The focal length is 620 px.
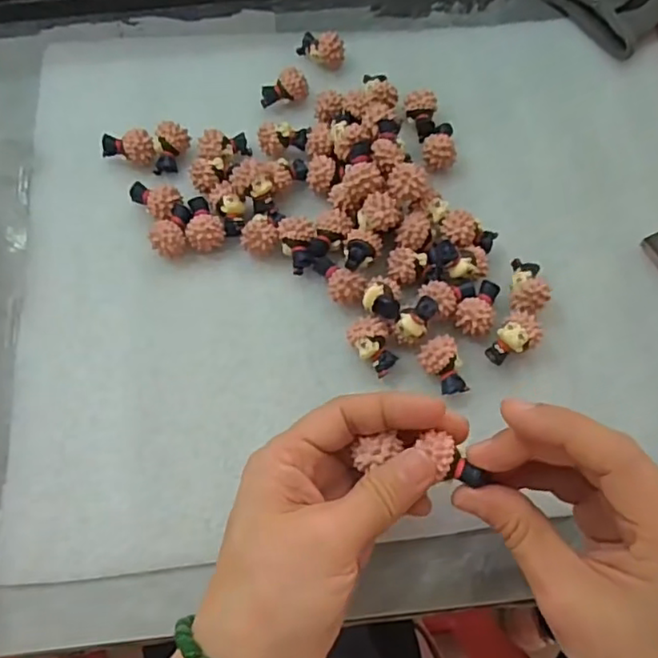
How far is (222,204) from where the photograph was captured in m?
0.349

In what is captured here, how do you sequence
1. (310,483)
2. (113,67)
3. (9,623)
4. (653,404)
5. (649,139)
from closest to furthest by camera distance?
(310,483) < (9,623) < (653,404) < (649,139) < (113,67)

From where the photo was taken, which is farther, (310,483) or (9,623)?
(9,623)

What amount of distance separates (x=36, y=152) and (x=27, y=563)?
24.4 centimetres

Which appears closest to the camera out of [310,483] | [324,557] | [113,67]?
[324,557]

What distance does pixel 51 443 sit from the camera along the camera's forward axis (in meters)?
0.311

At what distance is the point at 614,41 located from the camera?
15.72 inches

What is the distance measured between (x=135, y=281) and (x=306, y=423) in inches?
6.32

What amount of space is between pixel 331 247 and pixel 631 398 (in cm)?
17.5

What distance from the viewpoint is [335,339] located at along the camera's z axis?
0.332m

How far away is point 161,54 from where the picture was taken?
42.2 centimetres

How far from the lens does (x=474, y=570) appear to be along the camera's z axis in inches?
11.37

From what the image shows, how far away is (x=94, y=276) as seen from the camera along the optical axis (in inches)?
14.00

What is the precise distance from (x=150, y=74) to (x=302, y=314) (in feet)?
0.671

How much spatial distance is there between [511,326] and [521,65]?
0.192 meters

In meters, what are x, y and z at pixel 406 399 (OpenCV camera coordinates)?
(0.030, 0.028, 0.242)

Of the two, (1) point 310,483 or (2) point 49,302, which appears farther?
(2) point 49,302

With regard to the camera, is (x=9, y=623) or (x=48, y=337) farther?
(x=48, y=337)

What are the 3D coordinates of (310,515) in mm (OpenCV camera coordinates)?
(-7, 66, 219)

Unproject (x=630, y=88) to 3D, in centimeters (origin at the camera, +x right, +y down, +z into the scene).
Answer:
(19.1, -15.3, 39.5)

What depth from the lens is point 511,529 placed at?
0.767 feet

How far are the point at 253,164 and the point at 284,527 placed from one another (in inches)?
8.01

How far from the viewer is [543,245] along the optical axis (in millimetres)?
350
